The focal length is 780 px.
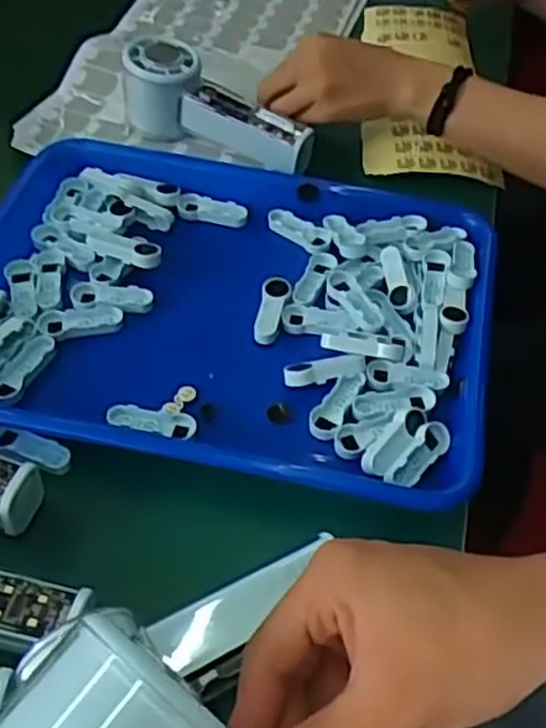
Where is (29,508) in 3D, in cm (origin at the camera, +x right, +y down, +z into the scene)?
(-12.1, 7.2, 39.8)

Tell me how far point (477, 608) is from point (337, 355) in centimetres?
24.8

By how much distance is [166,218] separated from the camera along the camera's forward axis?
0.545 m

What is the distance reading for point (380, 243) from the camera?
0.534m

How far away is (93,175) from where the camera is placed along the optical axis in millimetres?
562

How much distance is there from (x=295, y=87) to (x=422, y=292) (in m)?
0.192

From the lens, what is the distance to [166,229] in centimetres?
54.7

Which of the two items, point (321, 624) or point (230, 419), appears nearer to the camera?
point (321, 624)

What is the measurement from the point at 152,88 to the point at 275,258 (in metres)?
0.159

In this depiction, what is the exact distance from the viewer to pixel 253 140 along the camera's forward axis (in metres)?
0.572

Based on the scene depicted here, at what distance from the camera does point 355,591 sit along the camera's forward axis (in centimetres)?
24.2

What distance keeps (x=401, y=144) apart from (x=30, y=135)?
27.9cm

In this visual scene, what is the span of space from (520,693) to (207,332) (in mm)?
313

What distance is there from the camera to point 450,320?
479 mm

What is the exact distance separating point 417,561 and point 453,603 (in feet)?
0.059

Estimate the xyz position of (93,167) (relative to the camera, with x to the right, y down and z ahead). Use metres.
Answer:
(-0.126, -0.139, 0.563)

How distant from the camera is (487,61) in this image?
78.8 centimetres

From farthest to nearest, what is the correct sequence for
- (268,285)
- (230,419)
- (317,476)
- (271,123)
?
1. (271,123)
2. (268,285)
3. (230,419)
4. (317,476)

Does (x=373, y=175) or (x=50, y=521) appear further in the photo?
(x=373, y=175)

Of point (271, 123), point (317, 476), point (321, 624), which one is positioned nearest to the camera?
point (321, 624)

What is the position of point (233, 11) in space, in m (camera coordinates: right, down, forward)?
(-0.035, -0.323, 0.721)

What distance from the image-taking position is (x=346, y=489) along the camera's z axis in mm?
401

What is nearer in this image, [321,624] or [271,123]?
[321,624]
